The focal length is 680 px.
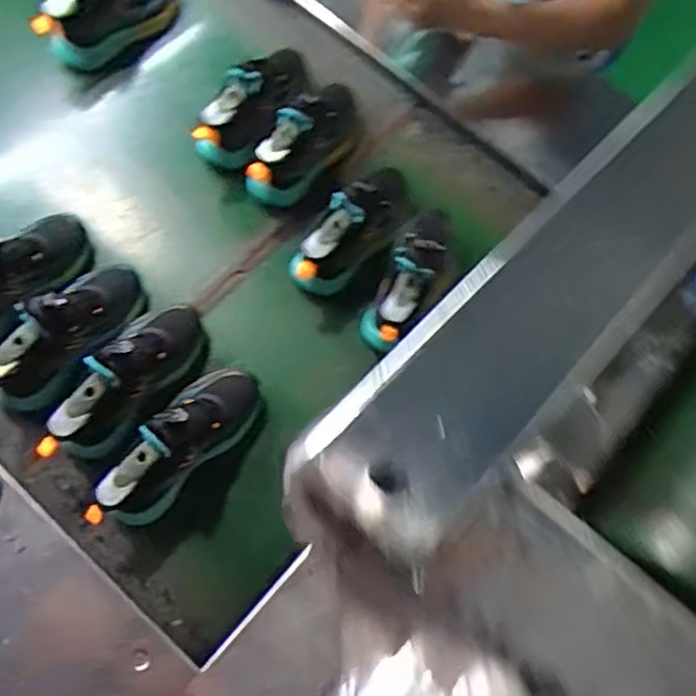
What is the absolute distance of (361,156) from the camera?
101.9 cm

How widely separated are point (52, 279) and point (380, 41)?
2.256 feet

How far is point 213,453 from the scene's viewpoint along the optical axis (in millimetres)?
815

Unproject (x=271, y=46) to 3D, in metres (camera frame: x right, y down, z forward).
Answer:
(-0.144, -0.565, 1.268)

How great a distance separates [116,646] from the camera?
0.737 metres

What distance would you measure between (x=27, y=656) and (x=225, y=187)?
0.634m

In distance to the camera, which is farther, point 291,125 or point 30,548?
point 291,125

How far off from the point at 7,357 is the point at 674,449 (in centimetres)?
73.6

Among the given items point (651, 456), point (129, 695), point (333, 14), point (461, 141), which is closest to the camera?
point (651, 456)

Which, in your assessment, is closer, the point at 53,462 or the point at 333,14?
the point at 53,462

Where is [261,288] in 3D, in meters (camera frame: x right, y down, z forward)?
(-0.119, -0.082, 0.927)

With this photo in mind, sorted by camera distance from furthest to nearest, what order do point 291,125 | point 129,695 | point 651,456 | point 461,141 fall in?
point 461,141, point 291,125, point 129,695, point 651,456

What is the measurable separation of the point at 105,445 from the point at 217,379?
154 millimetres

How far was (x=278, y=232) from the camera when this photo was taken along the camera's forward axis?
3.238 ft

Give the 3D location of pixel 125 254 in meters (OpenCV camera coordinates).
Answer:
(-0.307, -0.129, 0.932)

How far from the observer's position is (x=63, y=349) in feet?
2.604

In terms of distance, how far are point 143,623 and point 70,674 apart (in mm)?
86

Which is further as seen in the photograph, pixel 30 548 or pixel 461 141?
pixel 461 141

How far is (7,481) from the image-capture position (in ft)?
2.568

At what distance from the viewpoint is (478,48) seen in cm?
121.3

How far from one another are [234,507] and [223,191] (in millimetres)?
454

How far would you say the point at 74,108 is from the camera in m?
1.032

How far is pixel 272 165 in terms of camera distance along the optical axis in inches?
36.76
